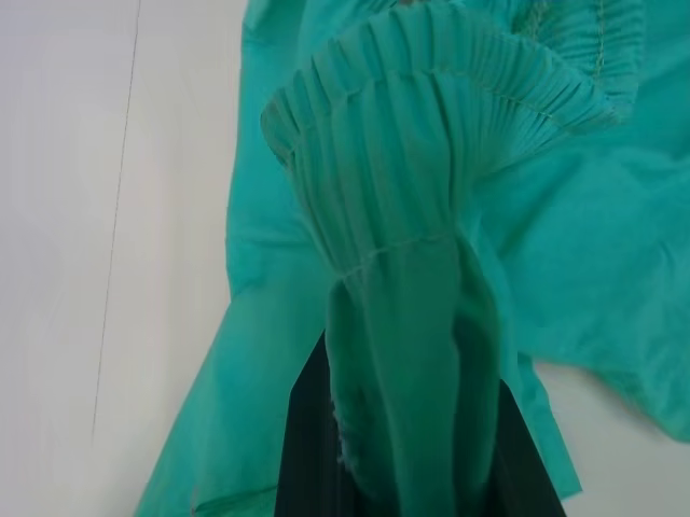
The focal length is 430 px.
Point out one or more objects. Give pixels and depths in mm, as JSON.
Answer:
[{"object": "gathered waistband", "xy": [431, 151], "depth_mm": 65}]

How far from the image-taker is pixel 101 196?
250mm

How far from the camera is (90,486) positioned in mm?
210

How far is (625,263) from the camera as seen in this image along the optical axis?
0.462ft

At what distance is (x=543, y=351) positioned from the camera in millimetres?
145

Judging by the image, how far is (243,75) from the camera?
0.204 meters

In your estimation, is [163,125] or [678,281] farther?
[163,125]

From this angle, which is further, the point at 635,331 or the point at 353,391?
the point at 635,331

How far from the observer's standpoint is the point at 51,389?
9.00 inches

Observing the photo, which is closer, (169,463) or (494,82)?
(494,82)

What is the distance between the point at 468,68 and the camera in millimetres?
74

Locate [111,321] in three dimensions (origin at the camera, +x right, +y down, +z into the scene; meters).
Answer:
(-0.126, 0.033, 0.229)

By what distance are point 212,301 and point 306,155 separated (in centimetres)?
16.1

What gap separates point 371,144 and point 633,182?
0.401 feet

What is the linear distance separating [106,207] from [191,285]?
8.0 cm

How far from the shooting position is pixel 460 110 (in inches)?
2.84

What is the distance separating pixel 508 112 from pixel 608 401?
12.5 cm

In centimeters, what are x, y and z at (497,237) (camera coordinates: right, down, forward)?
(5.3, -0.8, 14.5)
